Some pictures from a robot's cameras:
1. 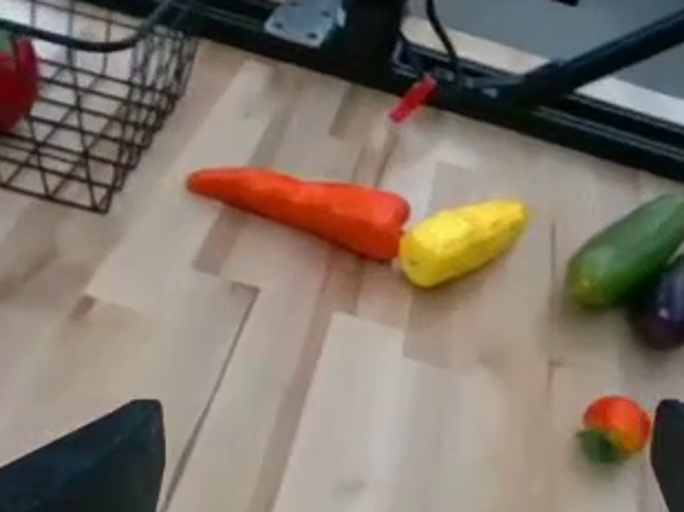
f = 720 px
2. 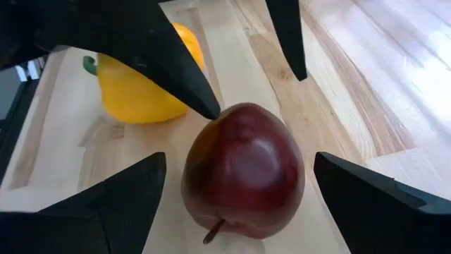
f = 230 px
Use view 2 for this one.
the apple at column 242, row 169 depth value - 10.0 cm
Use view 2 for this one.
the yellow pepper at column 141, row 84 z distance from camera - 15.1 cm
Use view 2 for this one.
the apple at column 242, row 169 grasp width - 6.1 cm
